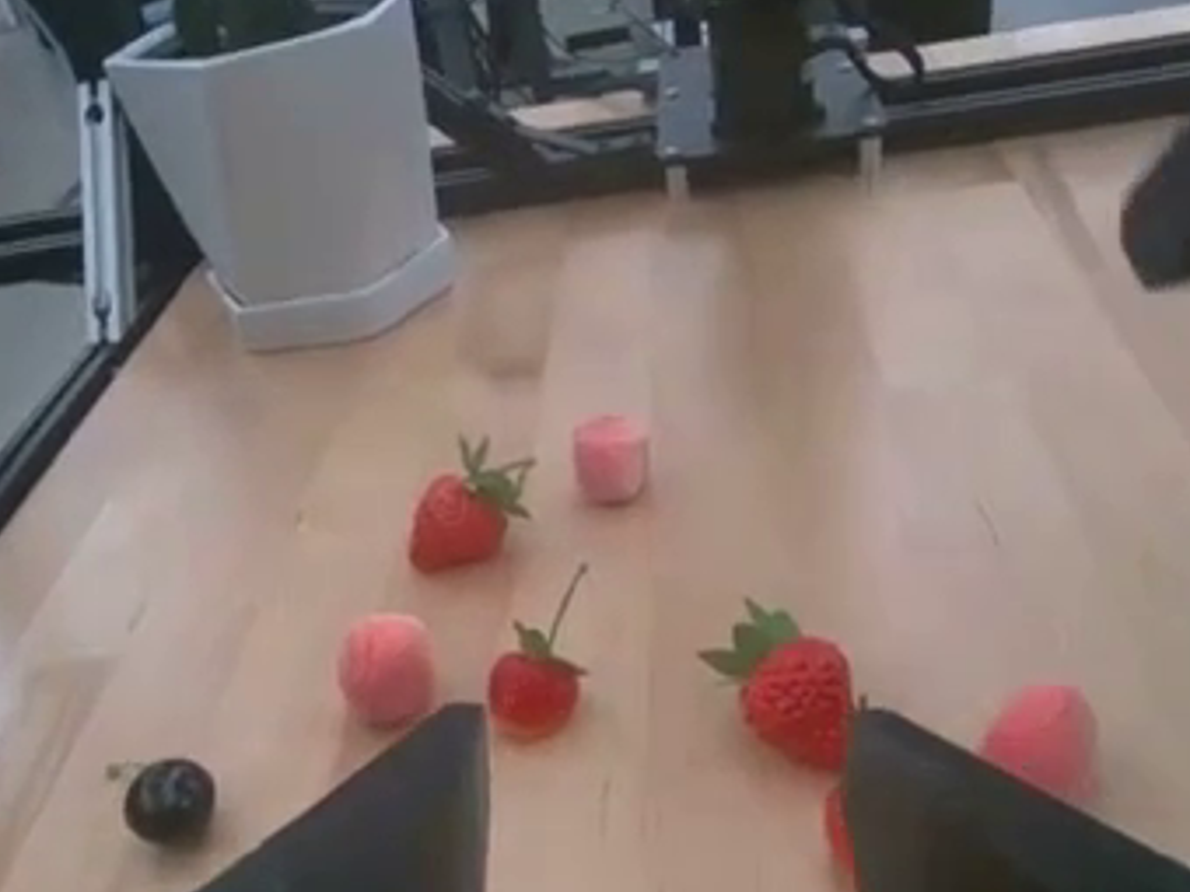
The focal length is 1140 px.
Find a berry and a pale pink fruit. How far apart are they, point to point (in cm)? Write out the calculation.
Berry: pixel (470, 505), depth: about 40.4 cm
Pale pink fruit: pixel (610, 435), depth: about 42.0 cm
Difference in the image plane: about 5.7 cm
Depth difference = 42.0 - 40.4 = 1.6 cm
Total distance = sqrt(difference in the image plane^2 + depth difference^2) = sqrt(5.7^2 + 1.6^2) = 5.9 cm
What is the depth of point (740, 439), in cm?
44.6
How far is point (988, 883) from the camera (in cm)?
7.6
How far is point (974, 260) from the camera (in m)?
0.524
